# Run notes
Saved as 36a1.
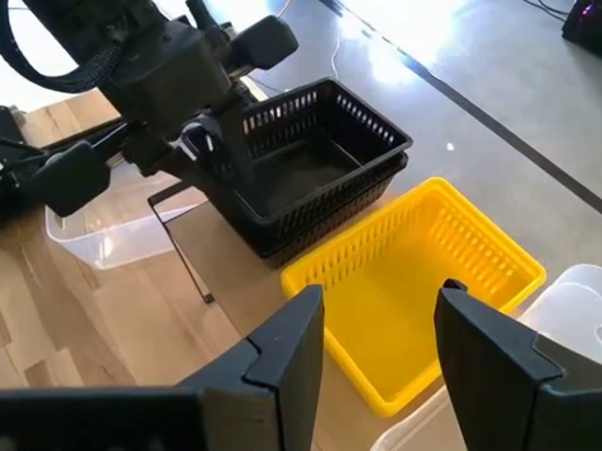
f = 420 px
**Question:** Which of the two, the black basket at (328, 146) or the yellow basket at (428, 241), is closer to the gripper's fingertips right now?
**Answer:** the yellow basket

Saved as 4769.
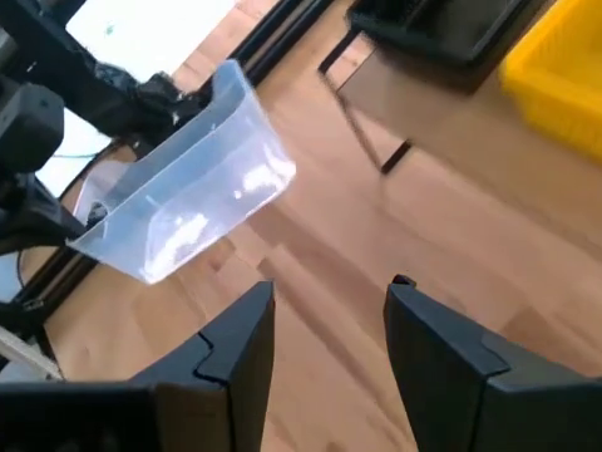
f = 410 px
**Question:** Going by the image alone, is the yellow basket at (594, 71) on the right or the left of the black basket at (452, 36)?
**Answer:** right

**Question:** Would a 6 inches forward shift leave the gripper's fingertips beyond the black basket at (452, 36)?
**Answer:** no

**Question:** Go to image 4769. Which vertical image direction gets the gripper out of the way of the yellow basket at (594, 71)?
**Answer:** down

